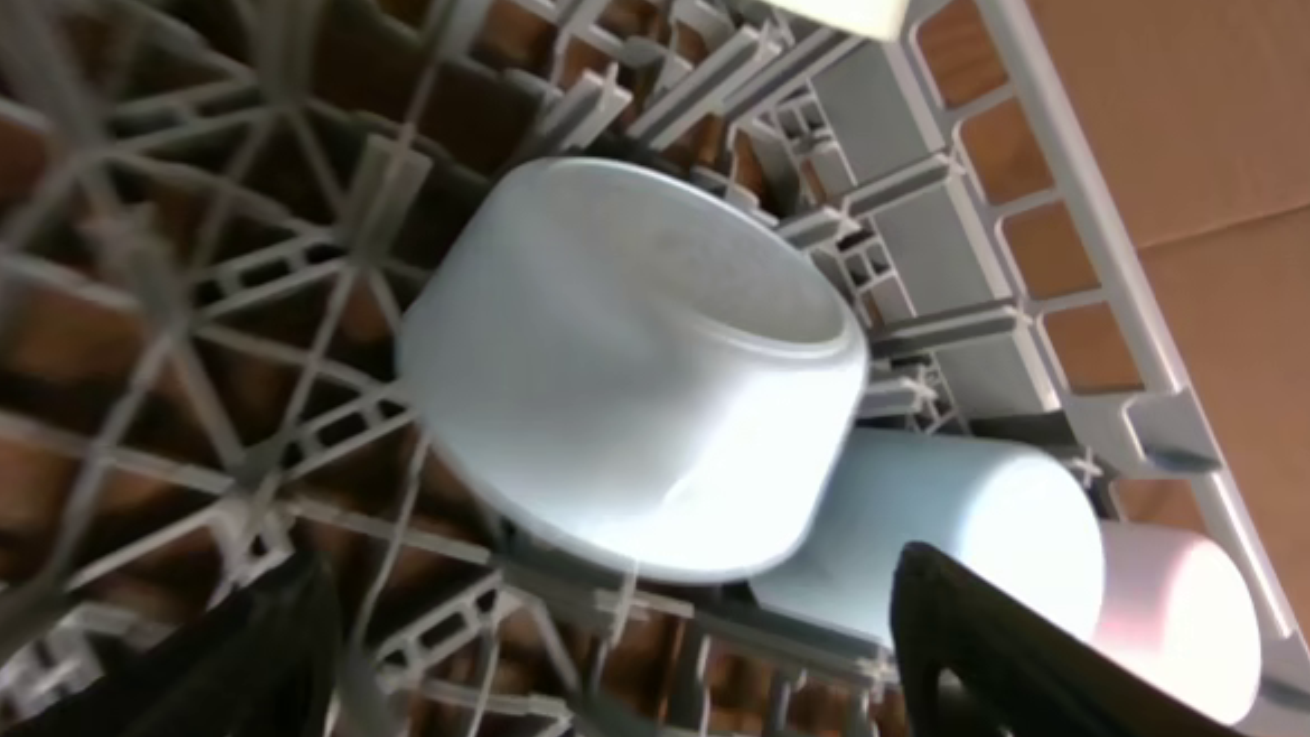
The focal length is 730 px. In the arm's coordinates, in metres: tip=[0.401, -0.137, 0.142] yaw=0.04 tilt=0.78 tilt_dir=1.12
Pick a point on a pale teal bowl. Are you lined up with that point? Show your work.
Pale teal bowl: pixel (630, 399)
Spot straight below the gripper: (415, 558)
Offset right in the picture ~ 0.021 m
Offset up in the picture ~ 0.034 m
Picture right, in the arm's axes = (cos(yaw), sin(yaw)) = (cos(0.04), sin(0.04)) = (0.999, 0.040)
Picture up, in the arm's axes = (-sin(yaw), cos(yaw)) = (-0.040, 0.999)
Move = offset right * picture right + offset up * picture up = 0.021 * (0.999, 0.040) + 0.034 * (-0.040, 0.999) = (0.020, 0.035) m
Target = tip + move = (0.401, -0.137) + (0.020, 0.035) = (0.421, -0.102) m
Length of the move = sqrt(0.020**2 + 0.035**2) = 0.040 m
Lined up (within 0.02 m)? 0.040 >= 0.02, so no
